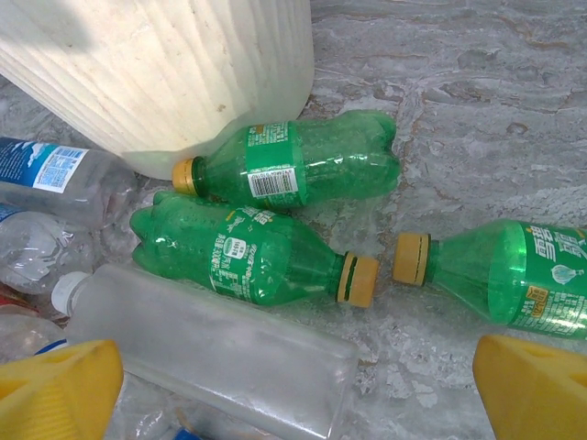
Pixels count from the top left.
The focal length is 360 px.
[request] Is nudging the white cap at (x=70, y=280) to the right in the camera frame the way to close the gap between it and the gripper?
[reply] yes
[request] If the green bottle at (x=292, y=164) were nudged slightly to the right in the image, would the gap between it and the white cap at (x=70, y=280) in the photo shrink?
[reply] no
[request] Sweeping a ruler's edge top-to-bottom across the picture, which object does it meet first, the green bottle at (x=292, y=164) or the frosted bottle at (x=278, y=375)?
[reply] the green bottle
